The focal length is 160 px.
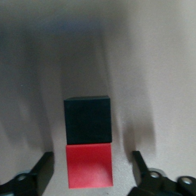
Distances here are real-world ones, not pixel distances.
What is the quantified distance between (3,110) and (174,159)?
179 mm

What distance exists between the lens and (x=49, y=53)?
0.505 ft

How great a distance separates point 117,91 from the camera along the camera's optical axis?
0.15 m

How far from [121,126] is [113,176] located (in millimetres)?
51

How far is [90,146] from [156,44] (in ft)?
0.37

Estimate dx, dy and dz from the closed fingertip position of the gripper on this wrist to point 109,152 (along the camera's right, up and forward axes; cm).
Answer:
(1.4, 2.0, -4.7)

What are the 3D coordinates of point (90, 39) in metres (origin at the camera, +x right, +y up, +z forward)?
(-0.008, 0.057, 0.152)

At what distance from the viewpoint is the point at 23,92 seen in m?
0.16

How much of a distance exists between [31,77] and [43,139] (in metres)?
0.06

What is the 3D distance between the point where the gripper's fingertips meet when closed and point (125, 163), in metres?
0.03

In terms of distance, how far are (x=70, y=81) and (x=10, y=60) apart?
0.203ft

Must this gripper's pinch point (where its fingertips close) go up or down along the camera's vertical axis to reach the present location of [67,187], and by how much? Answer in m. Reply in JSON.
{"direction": "down", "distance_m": 0.030}

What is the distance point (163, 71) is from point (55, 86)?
0.348 feet

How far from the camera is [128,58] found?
0.15 metres

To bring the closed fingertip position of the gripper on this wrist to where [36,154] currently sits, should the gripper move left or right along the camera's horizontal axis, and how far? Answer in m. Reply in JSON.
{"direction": "left", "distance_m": 0.057}

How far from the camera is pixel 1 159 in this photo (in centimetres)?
16.2

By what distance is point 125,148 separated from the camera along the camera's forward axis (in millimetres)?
157

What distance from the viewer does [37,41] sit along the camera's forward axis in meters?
0.15

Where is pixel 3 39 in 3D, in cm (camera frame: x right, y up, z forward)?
(-9.1, 5.6, 15.5)

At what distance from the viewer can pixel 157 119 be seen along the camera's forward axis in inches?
6.08

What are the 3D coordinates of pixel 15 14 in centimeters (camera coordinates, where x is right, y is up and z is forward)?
(-8.0, 8.1, 15.4)

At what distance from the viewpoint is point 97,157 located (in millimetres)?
117
